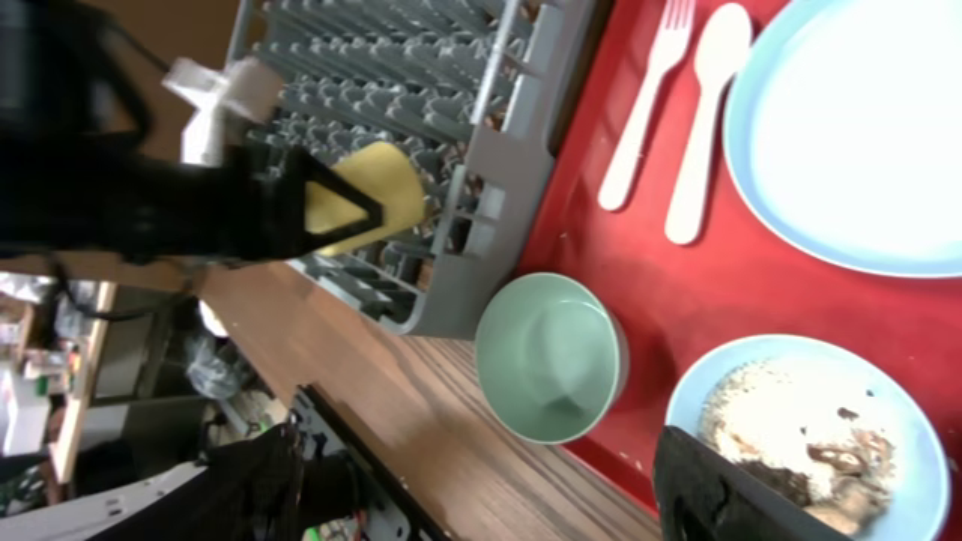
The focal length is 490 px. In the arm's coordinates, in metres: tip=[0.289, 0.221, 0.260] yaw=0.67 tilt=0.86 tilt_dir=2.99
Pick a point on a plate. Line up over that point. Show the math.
Plate: at (844, 111)
Spot straight below the gripper: (739, 381)
Offset right in the image ≈ 0.065 m
Offset up in the image ≈ 0.155 m
Image right, in the arm's axes = (cos(yaw), sin(yaw)) = (cos(0.67), sin(0.67)) = (0.784, 0.621)
Image up, in the arm's axes = (-sin(yaw), cos(yaw)) = (-0.621, 0.784)
Move = offset right × image right + offset up × image up = 0.065 × (0.784, 0.621) + 0.155 × (-0.621, 0.784) = (-0.045, 0.162) m
New position = tip + move = (0.289, 0.221) + (-0.045, 0.162) = (0.244, 0.383) m
Length of the move = √((-0.045)² + 0.162²) = 0.168 m
Lined up already (within 0.02 m)? 0.168 ≥ 0.02, so no
